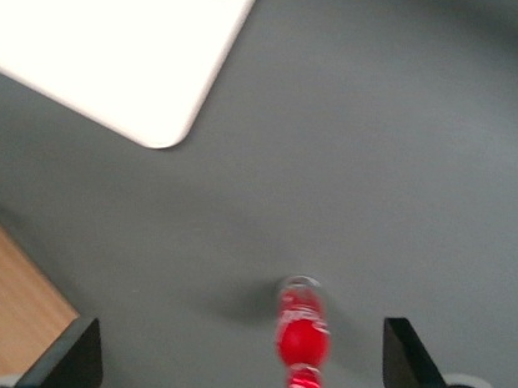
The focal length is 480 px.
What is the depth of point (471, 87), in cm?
53.9
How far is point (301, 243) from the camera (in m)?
0.577
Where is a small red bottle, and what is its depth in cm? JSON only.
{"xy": [303, 337], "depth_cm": 45.9}
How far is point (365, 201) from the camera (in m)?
0.566
